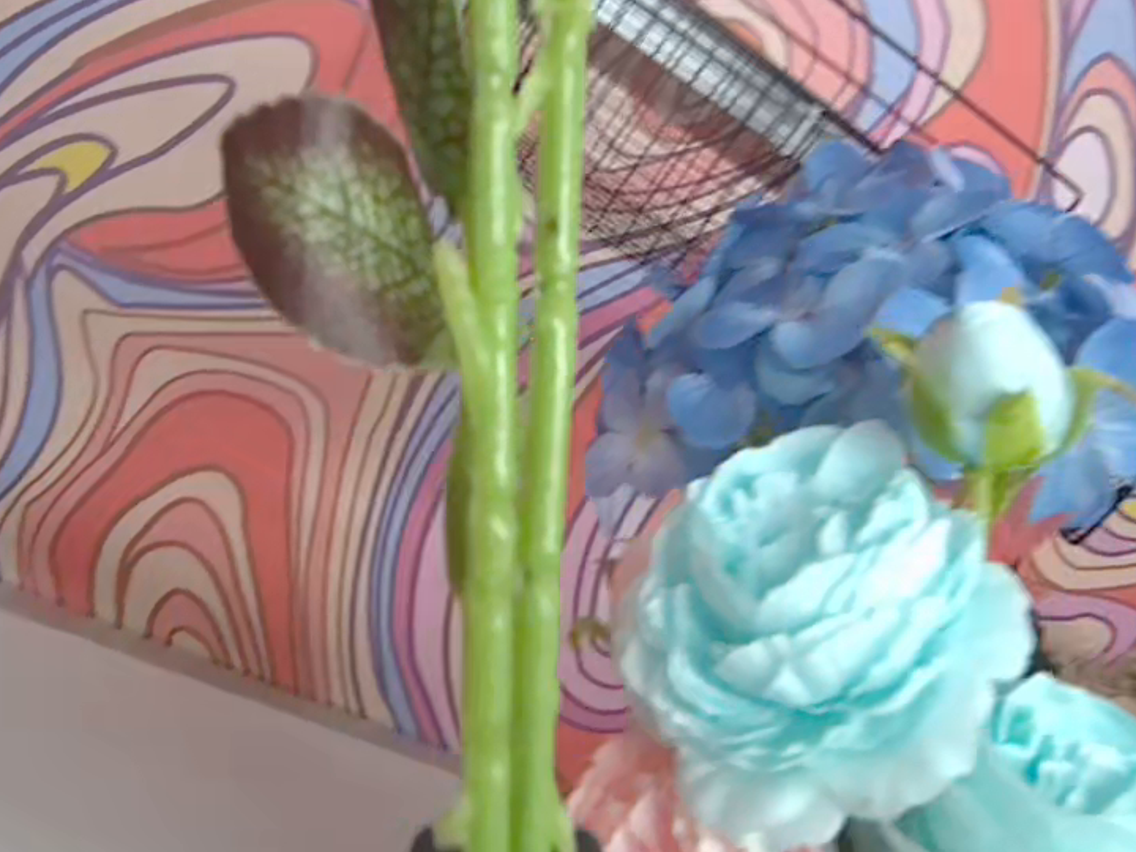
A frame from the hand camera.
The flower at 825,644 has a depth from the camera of 19cm.
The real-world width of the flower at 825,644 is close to 7cm.
